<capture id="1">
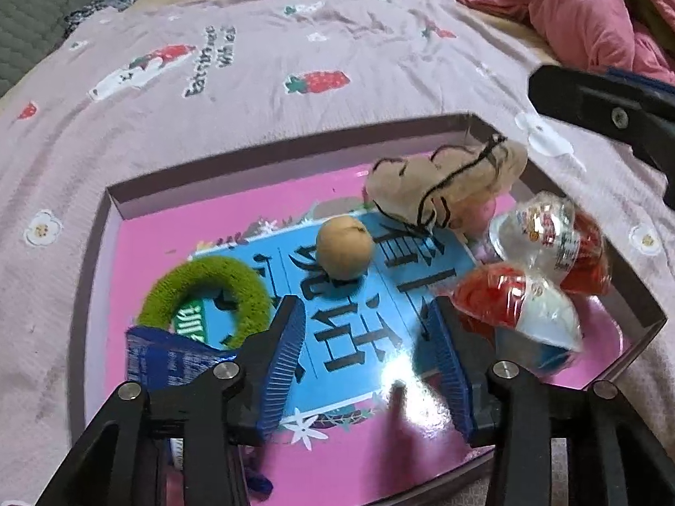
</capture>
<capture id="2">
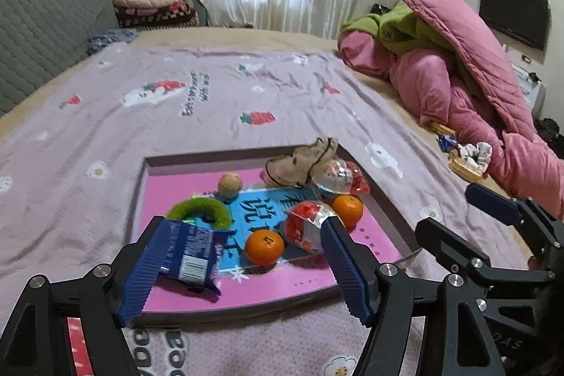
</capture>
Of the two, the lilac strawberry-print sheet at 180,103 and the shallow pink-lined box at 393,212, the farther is the lilac strawberry-print sheet.
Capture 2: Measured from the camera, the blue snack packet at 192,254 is 20.4 cm away.
